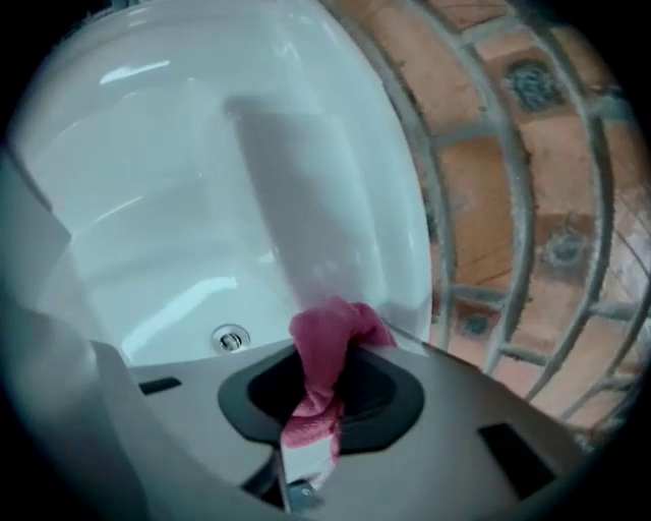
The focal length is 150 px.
Input: Locate the cloth and estimate the distance from the camera (cm). Format: JSON
Output: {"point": [323, 350], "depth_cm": 8.1}
Input: What's the depth to the point at (x=438, y=250) (cm)? Format: JSON
Output: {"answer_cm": 12.1}
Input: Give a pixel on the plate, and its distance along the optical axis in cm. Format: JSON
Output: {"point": null, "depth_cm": null}
Input: Let me check the distance from the point at (x=349, y=263) to the point at (x=418, y=321). Answer in cm. Format: JSON
Output: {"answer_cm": 10.9}
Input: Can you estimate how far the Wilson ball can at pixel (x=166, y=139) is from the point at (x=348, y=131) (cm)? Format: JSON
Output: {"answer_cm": null}
